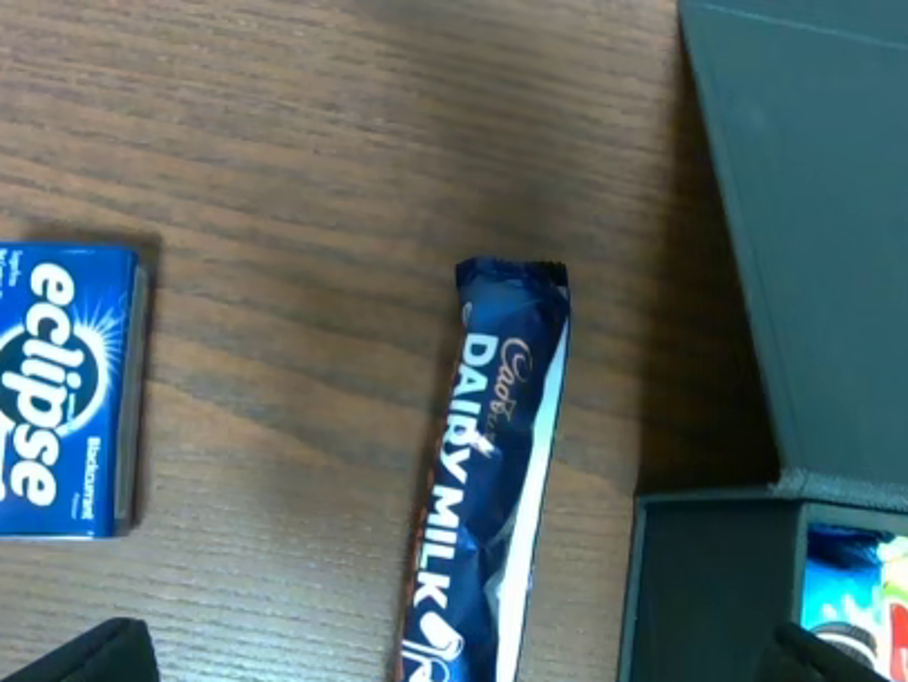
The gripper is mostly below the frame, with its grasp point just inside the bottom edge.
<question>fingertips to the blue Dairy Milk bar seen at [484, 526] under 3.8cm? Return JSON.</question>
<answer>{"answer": false}</answer>
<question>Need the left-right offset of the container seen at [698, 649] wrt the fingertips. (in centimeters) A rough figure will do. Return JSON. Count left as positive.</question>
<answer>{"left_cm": -6}</answer>
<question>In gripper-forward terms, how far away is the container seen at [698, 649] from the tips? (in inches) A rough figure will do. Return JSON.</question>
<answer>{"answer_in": 2}</answer>
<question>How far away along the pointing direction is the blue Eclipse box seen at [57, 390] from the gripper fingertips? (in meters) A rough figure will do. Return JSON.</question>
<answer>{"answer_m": 0.10}</answer>
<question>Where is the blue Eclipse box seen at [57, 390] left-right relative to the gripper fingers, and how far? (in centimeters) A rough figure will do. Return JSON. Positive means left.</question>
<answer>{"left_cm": 10}</answer>
